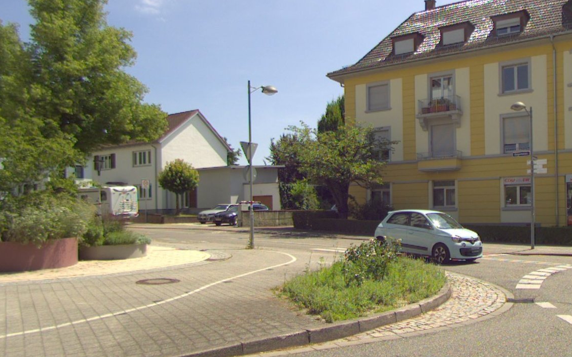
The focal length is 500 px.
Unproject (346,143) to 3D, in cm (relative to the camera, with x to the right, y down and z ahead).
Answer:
(401, -223, 3279)

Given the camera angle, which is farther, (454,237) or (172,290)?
(454,237)

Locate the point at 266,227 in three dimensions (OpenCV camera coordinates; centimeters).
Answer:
(-108, 278, 2968)

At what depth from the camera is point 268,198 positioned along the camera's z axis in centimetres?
4281

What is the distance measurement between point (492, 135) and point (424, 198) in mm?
5707

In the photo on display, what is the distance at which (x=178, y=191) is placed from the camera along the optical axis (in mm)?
47033

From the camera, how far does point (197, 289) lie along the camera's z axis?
835 centimetres

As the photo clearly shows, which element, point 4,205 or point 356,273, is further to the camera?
point 4,205

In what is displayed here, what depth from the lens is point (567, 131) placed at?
84.6ft

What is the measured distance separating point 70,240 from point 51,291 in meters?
4.47

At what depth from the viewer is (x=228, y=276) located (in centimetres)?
975

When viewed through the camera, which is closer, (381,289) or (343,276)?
(381,289)

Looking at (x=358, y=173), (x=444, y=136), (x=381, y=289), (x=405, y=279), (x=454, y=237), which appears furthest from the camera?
(x=444, y=136)

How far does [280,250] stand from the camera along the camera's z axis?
15701mm

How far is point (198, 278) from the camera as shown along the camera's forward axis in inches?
378

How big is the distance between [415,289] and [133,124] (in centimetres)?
2165

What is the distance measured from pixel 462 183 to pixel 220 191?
21.6 meters

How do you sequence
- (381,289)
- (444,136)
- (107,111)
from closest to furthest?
(381,289)
(107,111)
(444,136)

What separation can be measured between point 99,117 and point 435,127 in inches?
750

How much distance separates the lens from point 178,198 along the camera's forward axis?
154 ft

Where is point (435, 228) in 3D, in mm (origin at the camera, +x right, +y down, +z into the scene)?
(4458, 1429, 14318)

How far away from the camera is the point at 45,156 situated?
13.8 m

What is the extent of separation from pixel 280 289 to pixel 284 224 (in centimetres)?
2603
